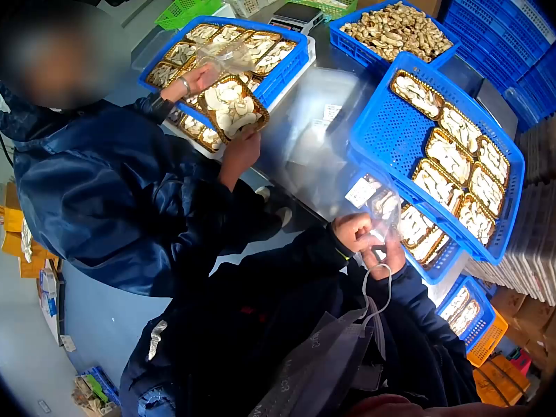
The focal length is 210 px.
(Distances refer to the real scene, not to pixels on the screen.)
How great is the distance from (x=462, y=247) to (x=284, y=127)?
69.8 cm

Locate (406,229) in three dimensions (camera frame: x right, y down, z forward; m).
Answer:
(0.374, 0.063, 0.540)

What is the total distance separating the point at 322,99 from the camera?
638 millimetres

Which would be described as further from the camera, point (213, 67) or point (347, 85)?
point (347, 85)

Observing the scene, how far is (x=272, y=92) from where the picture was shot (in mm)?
574

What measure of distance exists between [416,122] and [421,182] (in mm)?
196

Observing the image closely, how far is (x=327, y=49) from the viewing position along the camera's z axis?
2.468 ft

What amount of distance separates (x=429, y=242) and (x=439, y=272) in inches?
3.90

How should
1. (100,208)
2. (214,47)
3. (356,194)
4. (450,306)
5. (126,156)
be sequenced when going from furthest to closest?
(450,306) → (214,47) → (356,194) → (126,156) → (100,208)

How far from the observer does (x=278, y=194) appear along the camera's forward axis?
59.83 inches

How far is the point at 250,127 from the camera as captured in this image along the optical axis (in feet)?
1.463

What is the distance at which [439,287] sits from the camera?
554 millimetres

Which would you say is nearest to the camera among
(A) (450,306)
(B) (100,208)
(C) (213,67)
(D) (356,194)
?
(B) (100,208)

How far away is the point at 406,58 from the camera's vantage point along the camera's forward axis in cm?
43.2

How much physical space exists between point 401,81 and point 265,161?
55.2cm

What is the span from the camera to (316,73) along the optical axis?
0.686 meters

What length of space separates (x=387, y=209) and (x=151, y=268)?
1.945ft

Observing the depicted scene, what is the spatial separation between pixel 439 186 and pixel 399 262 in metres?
0.316

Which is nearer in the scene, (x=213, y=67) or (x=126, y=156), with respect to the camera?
(x=126, y=156)

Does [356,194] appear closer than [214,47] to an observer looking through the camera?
Yes

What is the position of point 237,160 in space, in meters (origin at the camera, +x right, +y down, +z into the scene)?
(-0.074, -0.089, 0.384)

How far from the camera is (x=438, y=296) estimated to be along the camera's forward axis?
565 millimetres

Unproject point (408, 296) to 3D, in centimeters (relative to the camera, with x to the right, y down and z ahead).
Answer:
(24.1, 16.5, 31.8)
